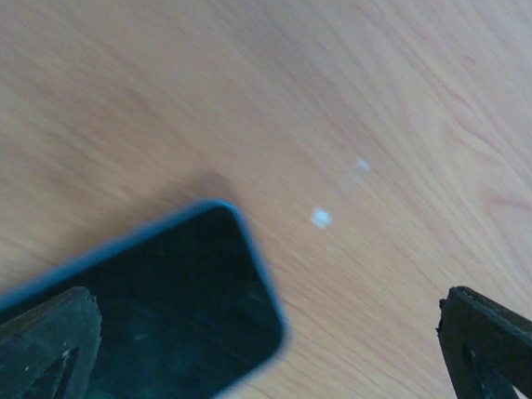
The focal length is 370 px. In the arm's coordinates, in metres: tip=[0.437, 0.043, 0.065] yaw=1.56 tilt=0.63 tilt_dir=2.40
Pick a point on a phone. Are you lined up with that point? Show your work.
Phone: pixel (180, 287)
Spot straight below the gripper: (209, 268)
Offset right in the image ≈ -0.011 m
Offset up in the image ≈ -0.006 m
Image right, in the arm's axes = (cos(yaw), sin(yaw)) = (cos(1.56), sin(1.56)) = (0.011, 1.000)
Image up, in the arm's axes = (-sin(yaw), cos(yaw)) = (-1.000, 0.011)
Move = offset right * image right + offset up * image up = -0.011 * (0.011, 1.000) + (-0.006) * (-1.000, 0.011) = (0.006, -0.011) m
Goal = tip + move = (0.437, 0.043) + (0.006, -0.011) = (0.443, 0.032) m
Length of the move = sqrt(0.006^2 + (-0.011)^2) = 0.013 m
Lined up (within 0.02 m)? 0.013 < 0.02, so yes
